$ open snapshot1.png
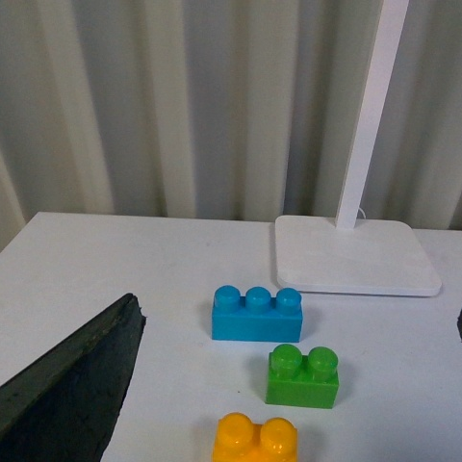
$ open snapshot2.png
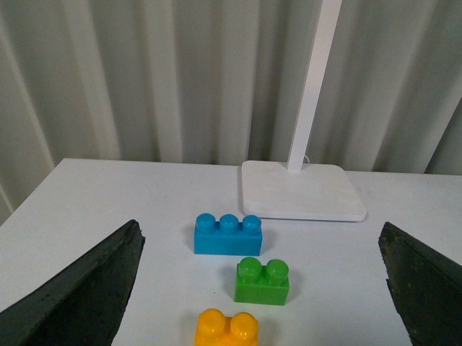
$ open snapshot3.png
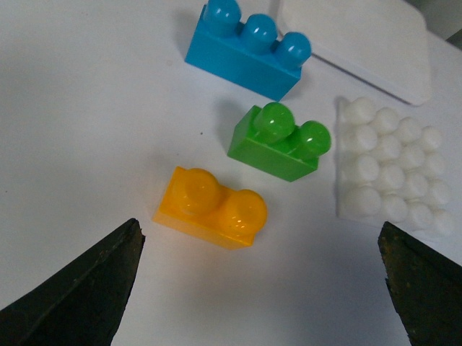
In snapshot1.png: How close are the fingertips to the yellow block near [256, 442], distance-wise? 22.7 centimeters from the fingertips.
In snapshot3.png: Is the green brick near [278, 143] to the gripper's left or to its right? right
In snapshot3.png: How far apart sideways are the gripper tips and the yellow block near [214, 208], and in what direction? 2.0 centimeters left.
